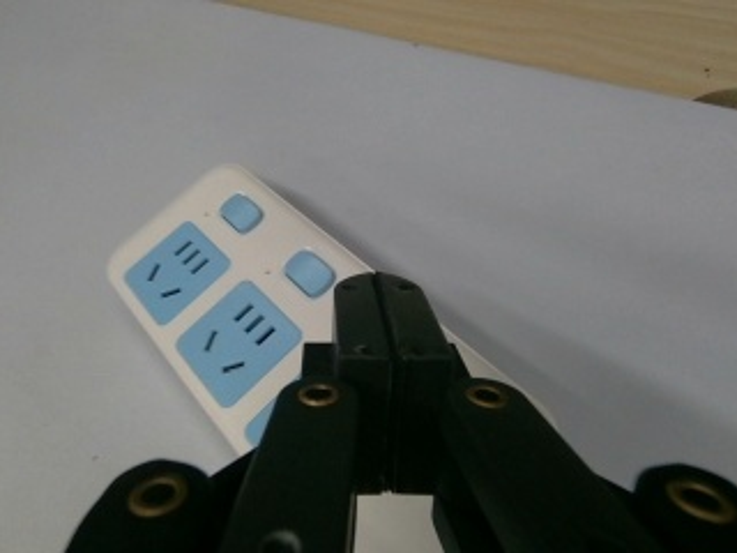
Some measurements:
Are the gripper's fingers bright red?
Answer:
No, the gripper's fingers are black.
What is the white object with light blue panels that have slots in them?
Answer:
It is a power strip with sockets and switches.
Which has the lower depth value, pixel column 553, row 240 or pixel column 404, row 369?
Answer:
pixel column 404, row 369
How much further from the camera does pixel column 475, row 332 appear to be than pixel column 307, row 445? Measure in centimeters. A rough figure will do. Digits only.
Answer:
12
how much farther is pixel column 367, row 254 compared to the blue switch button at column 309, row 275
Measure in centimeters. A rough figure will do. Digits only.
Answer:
4
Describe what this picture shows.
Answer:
A black gripper with closed jaws is held over a white and blue power strip lying on a pale grey surface, with light wood visible at the top.
